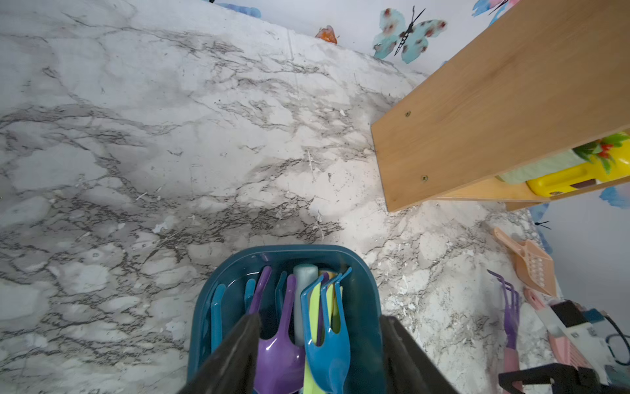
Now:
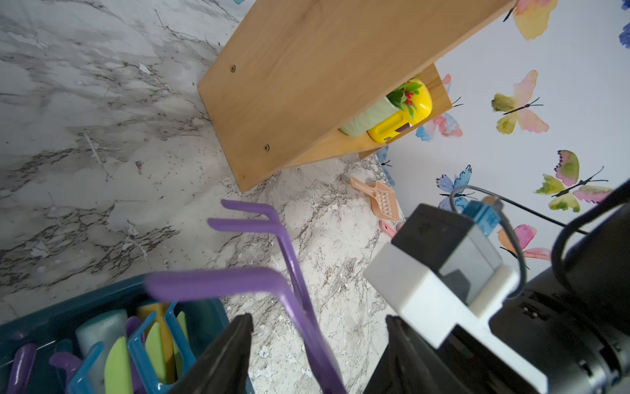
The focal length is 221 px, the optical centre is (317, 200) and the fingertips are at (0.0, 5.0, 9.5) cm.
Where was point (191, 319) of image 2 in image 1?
[344, 296]
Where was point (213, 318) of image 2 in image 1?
[360, 303]
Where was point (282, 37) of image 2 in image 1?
[464, 91]
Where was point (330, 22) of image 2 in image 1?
[523, 77]
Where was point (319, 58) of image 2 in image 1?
[502, 107]
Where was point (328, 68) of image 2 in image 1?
[511, 116]
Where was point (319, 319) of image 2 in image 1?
[438, 360]
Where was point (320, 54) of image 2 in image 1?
[504, 104]
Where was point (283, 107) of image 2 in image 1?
[450, 147]
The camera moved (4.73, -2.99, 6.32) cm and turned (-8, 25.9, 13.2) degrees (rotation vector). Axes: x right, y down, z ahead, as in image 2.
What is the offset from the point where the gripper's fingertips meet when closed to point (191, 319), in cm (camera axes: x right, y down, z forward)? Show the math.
In image 1: (344, 296)
Lens distortion: small
Without the rotation = (344, 296) rotated by (8, -25.9, -13.2) degrees = (261, 266)
Parallax in x = 261 - 191 = 70 px
Pixels from centre = 261 - 317 = -56 px
Depth = (focal length × move right - pixels from centre × move ahead) / parallax = (221 × 4.73 - (-56) × 6.32) / 70 = (1045.33 - (-353.92)) / 70 = 1399.25 / 70 = 20.0 cm
Right of the camera ≈ -11.5 cm
Down from the camera ≈ 10.1 cm
From the fingertips = (right, down, depth) - fingertips = (-11.5, 10.1, 20.0) - (0.0, 5.0, 9.5) = (-11.5, 5.1, 10.5) cm
Would closing now pinch that exact spot? no
